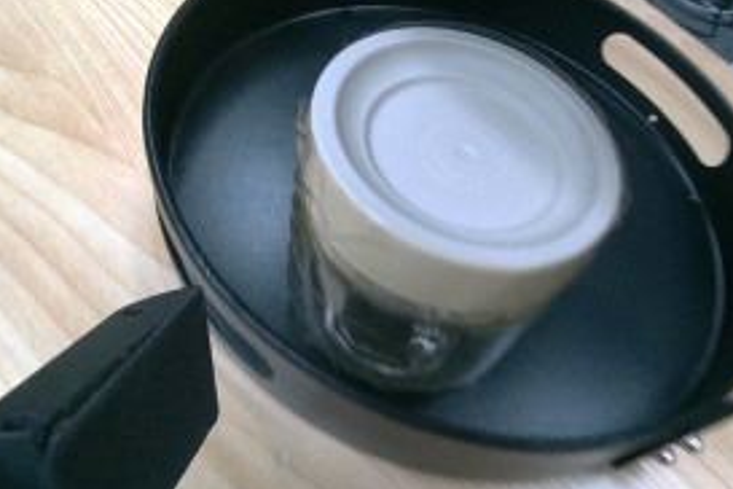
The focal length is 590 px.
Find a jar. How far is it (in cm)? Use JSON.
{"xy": [457, 192], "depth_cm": 13.9}
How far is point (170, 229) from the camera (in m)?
0.168
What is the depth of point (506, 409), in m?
0.206
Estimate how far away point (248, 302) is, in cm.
20.1
